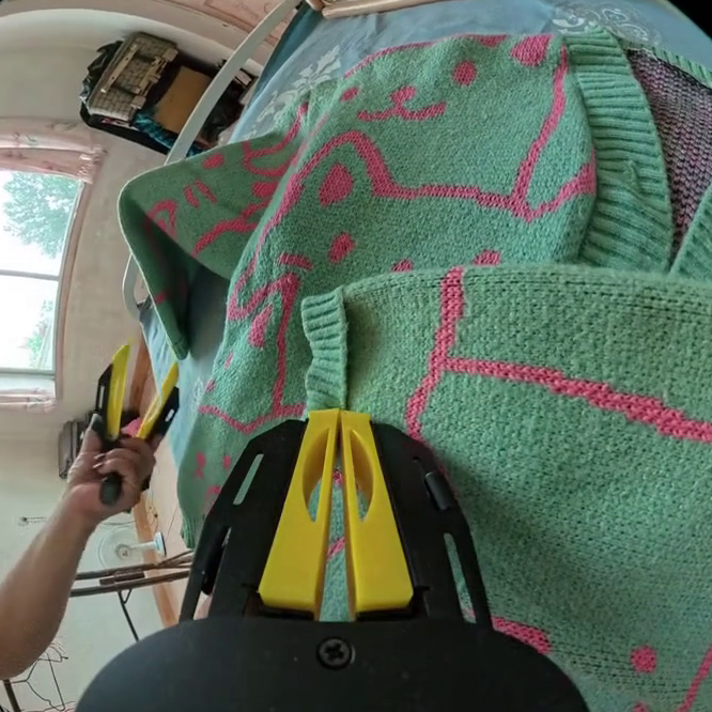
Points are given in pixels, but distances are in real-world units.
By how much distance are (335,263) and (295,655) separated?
0.739 feet

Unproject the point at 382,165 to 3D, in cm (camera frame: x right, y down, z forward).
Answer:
(2.1, -14.5, 20.8)

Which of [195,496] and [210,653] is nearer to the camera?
[210,653]

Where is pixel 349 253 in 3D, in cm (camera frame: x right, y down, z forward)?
(-0.4, -7.6, 22.0)

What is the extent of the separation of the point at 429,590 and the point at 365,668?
0.025 m

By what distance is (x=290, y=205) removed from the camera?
21.9 cm

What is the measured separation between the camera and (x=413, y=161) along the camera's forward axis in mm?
199

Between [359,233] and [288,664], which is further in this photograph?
[359,233]

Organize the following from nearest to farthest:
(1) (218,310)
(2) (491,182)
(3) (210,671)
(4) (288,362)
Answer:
(3) (210,671)
(2) (491,182)
(4) (288,362)
(1) (218,310)

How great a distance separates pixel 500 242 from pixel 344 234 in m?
0.110

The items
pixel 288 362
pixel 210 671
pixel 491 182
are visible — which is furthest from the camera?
pixel 288 362

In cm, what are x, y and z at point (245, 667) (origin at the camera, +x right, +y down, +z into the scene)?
(-1.8, 5.1, 2.9)

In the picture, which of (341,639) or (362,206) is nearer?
(341,639)

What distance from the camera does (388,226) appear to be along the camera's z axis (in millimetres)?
207

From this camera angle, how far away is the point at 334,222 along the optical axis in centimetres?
21.9

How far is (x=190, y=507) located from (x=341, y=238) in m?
0.356

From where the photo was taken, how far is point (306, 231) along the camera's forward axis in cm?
22.3

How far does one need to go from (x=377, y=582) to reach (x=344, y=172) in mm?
249

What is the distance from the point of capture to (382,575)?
0.055 metres

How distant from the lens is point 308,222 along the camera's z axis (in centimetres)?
22.2

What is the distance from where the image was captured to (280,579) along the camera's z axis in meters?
0.052

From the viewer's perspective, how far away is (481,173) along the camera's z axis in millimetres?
171

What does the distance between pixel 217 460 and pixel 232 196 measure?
0.283 metres
